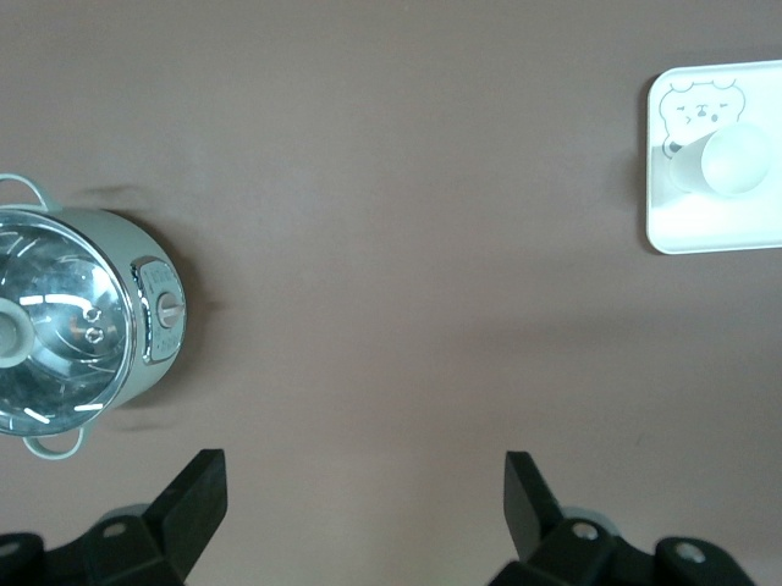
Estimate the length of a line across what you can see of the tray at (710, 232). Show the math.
True span ≈ 22.3 cm
Opposite edges: (714, 65), (714, 252)
Apparent span = 252 - 65 = 187 px
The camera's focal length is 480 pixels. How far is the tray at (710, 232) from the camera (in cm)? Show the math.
Depth = focal length * true span / apparent span = 480 * 22.3 / 187 = 57.2 cm
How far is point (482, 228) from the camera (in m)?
0.60
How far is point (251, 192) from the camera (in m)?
0.60
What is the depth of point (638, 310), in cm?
61.0
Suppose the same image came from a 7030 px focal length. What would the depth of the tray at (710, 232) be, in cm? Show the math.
Depth = focal length * true span / apparent span = 7030 * 22.3 / 187 = 838.3 cm
